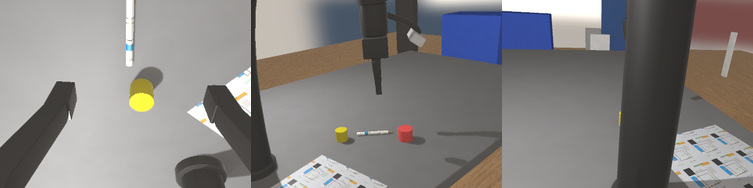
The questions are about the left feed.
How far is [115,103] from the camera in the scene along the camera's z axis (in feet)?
1.157

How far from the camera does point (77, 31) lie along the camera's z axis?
277 millimetres

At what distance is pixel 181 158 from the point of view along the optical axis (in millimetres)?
430

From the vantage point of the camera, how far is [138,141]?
1.336ft

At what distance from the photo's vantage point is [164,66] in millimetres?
305

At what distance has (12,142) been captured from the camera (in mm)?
103
